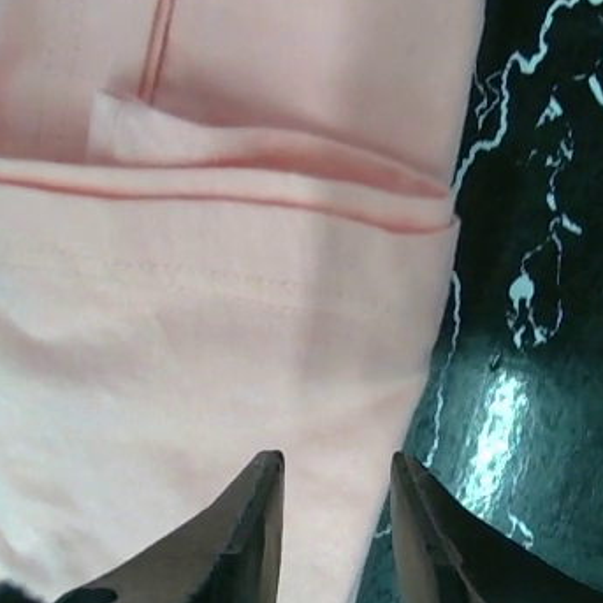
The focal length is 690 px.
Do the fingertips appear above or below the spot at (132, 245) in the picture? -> The fingertips appear below the spot at (132, 245) in the picture.
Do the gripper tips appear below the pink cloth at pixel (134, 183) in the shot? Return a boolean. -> True.
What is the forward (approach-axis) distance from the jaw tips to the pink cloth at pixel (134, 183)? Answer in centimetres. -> The pink cloth at pixel (134, 183): 6 cm.
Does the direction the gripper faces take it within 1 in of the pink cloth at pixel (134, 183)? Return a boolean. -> False
